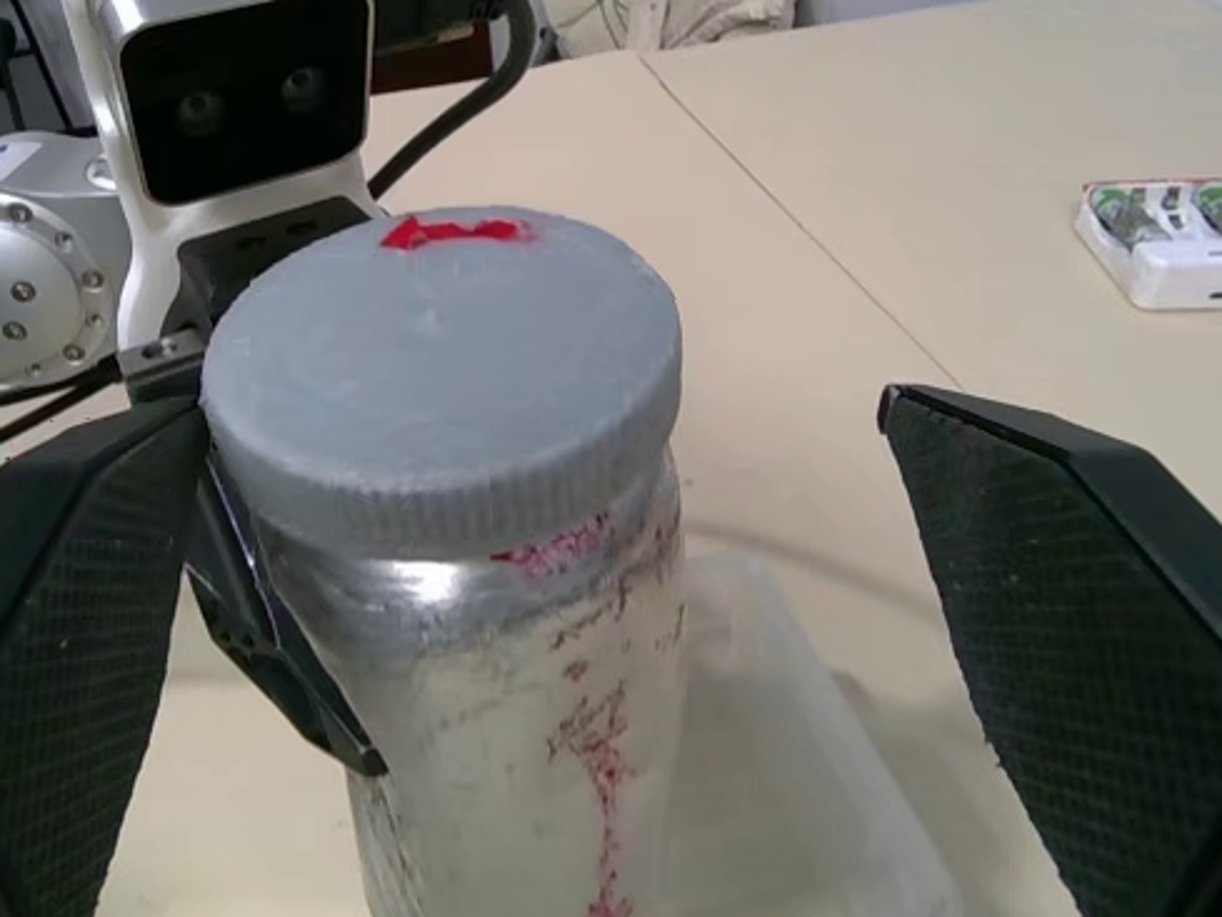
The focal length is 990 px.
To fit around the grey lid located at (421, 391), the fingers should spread 5cm.
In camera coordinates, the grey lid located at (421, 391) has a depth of 9cm.
